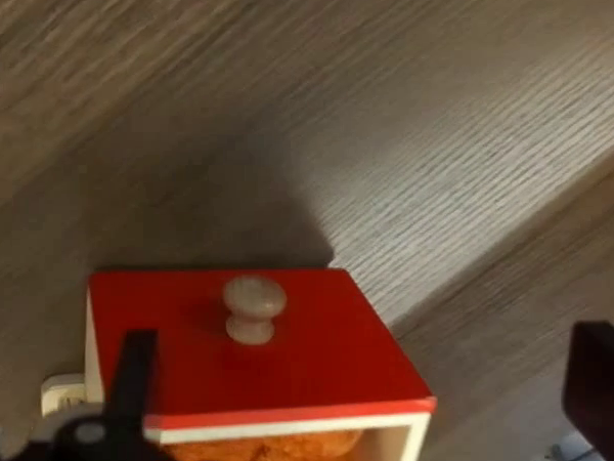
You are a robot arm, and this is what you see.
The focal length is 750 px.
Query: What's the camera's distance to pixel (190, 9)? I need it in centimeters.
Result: Around 26.8 centimeters.
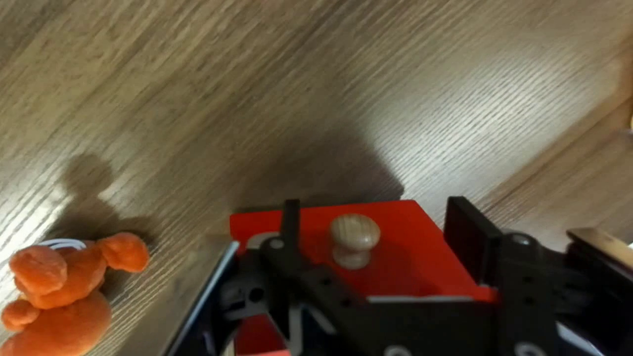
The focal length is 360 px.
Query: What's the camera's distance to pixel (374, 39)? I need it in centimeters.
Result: Around 17.4 centimeters.
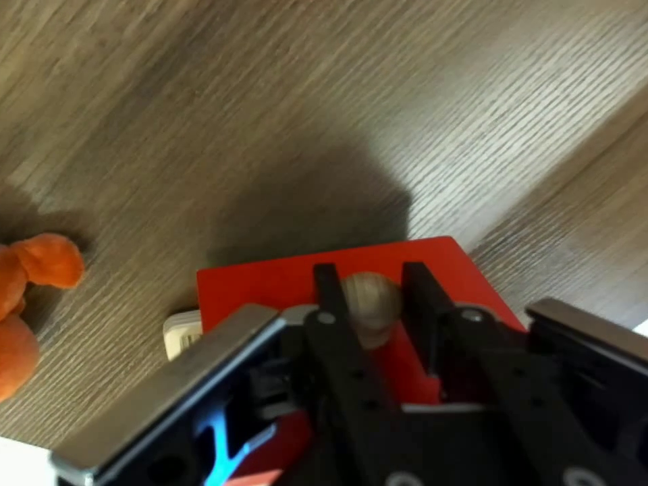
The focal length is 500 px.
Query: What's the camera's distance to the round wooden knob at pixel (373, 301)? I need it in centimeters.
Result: Around 16.6 centimeters.
